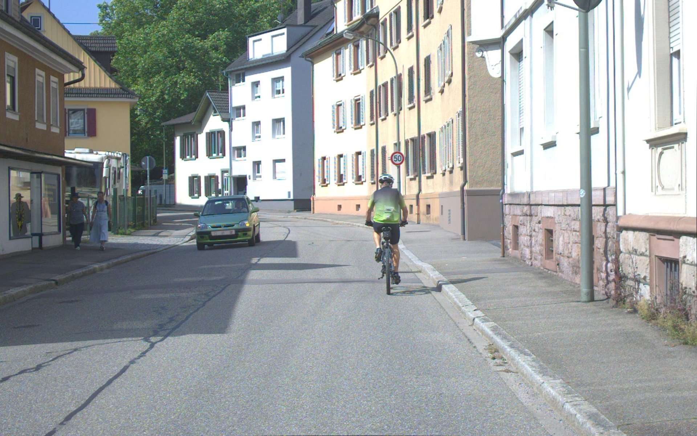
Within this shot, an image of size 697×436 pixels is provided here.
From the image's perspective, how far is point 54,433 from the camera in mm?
7898

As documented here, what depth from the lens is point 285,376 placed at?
10.2 meters

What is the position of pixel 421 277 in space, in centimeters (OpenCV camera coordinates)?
(128, 109, 2130)

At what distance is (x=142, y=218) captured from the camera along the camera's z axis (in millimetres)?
47543

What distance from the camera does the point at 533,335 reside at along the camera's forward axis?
39.8 feet

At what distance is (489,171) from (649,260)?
811 inches

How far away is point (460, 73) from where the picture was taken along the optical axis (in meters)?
40.3

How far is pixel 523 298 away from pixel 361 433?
8.29 metres

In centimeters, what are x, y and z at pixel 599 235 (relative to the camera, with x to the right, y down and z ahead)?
(299, 25, 1464)

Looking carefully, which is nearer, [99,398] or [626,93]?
[99,398]

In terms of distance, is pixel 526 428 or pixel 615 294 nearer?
pixel 526 428

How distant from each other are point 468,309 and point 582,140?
3188 millimetres

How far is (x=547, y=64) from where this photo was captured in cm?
2073

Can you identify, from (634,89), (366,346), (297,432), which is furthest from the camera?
(634,89)

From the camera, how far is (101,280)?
23.4 m

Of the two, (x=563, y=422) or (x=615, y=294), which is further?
(x=615, y=294)

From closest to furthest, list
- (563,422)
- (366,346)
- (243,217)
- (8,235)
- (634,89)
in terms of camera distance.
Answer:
(563,422) → (366,346) → (634,89) → (8,235) → (243,217)

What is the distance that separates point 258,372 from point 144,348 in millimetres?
2002

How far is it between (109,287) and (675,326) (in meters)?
11.9

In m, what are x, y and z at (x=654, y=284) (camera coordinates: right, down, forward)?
(3.21, 0.73, 12.93)

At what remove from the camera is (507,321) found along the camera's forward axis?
13.5 meters

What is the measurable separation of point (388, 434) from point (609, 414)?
1437 millimetres

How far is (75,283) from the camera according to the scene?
2313cm
